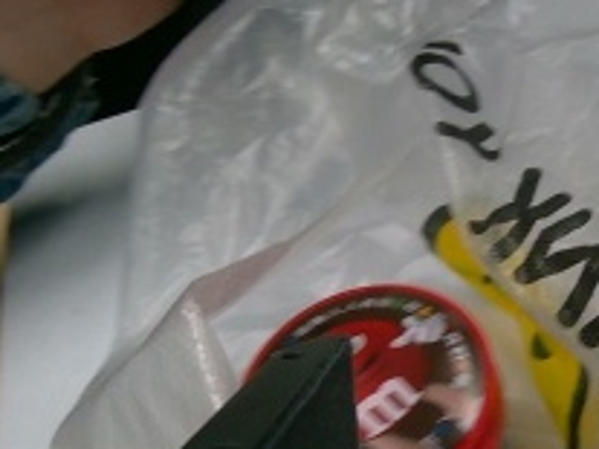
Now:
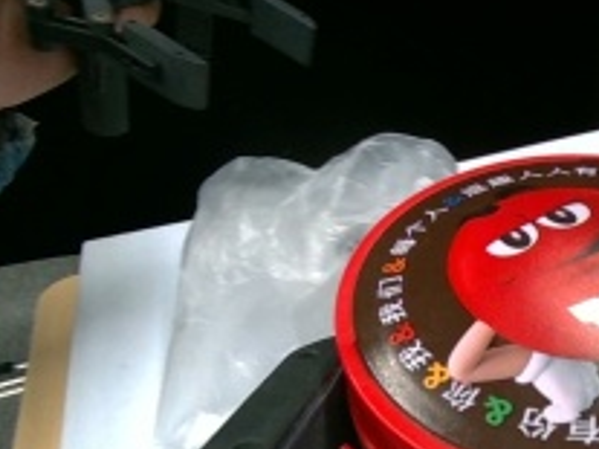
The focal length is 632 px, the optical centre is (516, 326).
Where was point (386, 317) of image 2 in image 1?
moved
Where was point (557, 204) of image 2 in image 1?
moved
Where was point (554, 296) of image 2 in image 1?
moved
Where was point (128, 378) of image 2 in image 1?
[87, 328]
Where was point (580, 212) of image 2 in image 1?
moved
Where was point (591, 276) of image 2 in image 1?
moved
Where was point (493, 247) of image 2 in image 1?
moved
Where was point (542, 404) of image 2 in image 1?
moved
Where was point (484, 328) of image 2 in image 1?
moved
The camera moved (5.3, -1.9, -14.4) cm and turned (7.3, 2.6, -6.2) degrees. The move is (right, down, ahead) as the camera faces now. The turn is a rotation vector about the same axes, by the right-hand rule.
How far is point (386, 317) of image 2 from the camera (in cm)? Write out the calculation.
Same point in image 1: it moved, so can't triangulate
Depth: about 7.1 cm
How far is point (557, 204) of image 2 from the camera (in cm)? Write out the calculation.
Same point in image 1: it moved, so can't triangulate
Depth: about 8.5 cm
